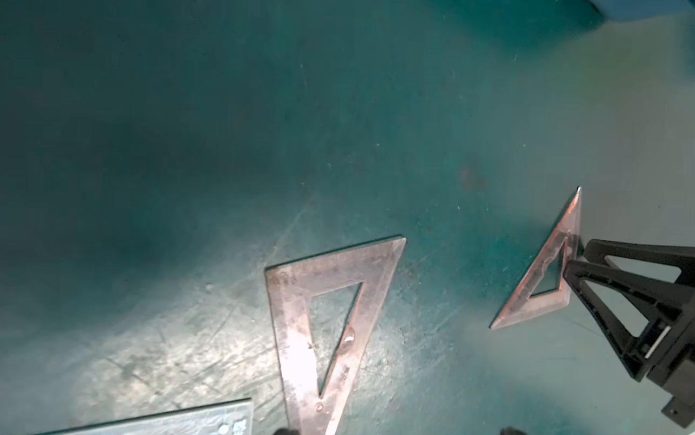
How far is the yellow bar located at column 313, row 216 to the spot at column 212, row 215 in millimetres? No yellow bar in view, so I can't say.
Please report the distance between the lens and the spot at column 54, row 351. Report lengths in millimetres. By my estimate, the spot at column 54, row 351 is 132 mm from the camera.
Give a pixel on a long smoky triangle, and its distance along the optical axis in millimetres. column 295, row 337, 166 mm
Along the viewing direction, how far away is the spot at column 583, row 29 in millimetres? From the lens, the spot at column 583, row 29 is about 226 mm away.
